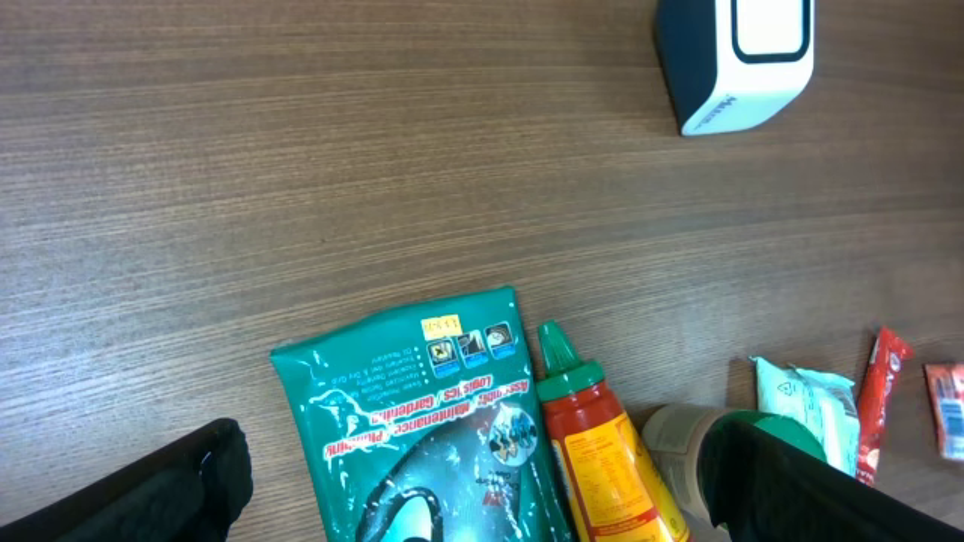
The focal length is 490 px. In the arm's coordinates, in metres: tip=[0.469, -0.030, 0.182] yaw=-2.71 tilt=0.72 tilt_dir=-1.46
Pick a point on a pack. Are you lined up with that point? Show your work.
Pack: at (410, 389)
Where the gripper would land, going straight down: (393, 403)
Error right in the image: about 0.009 m
Error up in the image: about 0.008 m
Image right, in the arm's axes = (cos(yaw), sin(yaw)) = (cos(-2.71), sin(-2.71)) = (-0.908, -0.418)
Image up, in the arm's axes = (-sin(yaw), cos(yaw)) = (0.418, -0.908)
Move = error right * image right + error up * image up = 0.009 * (-0.908, -0.418) + 0.008 * (0.418, -0.908) = (-0.005, -0.011) m
New position = tip + move = (0.469, -0.030) + (-0.005, -0.011) = (0.464, -0.041) m
Distance to move = sqrt((-0.005)^2 + (-0.011)^2) = 0.012 m
Lined up (within 0.02 m)? 0.012 < 0.02, so yes
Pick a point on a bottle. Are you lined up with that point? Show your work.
Bottle: at (621, 499)
Where the gripper would land, going straight down: (393, 403)
Error right in the image: about 0.118 m
Error up in the image: about -0.048 m
Image right, in the arm's axes = (cos(yaw), sin(yaw)) = (cos(-2.71), sin(-2.71)) = (-0.908, -0.418)
Image up, in the arm's axes = (-sin(yaw), cos(yaw)) = (0.418, -0.908)
Move = error right * image right + error up * image up = 0.118 * (-0.908, -0.418) + (-0.048) * (0.418, -0.908) = (-0.127, -0.006) m
New position = tip + move = (0.469, -0.030) + (-0.127, -0.006) = (0.342, -0.036) m
Distance to move = sqrt((-0.127)^2 + (-0.006)^2) = 0.127 m
Lined up (within 0.02 m)? 0.127 >= 0.02, so no
